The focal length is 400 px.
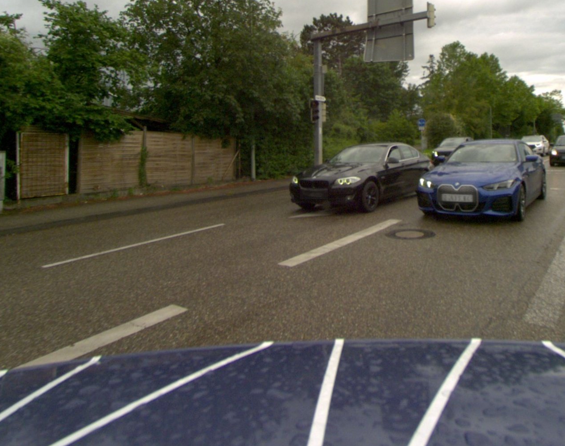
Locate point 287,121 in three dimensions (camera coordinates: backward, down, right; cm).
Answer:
(-1640, -418, 25)

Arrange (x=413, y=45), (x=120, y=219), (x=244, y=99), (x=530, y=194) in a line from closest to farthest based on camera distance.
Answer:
(x=530, y=194), (x=120, y=219), (x=413, y=45), (x=244, y=99)

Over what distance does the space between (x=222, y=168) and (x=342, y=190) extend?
324 inches

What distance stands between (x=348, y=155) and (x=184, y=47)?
7030 millimetres

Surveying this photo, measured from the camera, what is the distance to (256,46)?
13188 millimetres

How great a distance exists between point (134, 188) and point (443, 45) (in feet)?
116

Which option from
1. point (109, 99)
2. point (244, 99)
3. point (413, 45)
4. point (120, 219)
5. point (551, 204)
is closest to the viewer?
point (551, 204)

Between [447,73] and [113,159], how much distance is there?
3620cm

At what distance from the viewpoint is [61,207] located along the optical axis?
11.5m

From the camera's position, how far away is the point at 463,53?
35.8 m

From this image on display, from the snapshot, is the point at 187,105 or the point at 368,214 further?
the point at 187,105

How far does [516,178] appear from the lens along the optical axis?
6815mm

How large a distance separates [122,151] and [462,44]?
35614mm

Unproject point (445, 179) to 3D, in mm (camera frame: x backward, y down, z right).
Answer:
(-7351, -795, 3123)

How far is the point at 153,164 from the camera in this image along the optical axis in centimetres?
1344

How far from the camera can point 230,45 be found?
14019 mm

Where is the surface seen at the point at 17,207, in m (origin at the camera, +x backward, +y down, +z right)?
(-10.85, -0.49, -6.22)

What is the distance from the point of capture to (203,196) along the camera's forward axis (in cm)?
1318

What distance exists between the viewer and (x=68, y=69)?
10.9 metres

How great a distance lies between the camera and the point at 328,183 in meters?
8.73

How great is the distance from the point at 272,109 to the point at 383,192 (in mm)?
7877

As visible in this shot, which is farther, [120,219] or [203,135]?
[203,135]

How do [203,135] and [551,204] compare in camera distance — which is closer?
[551,204]
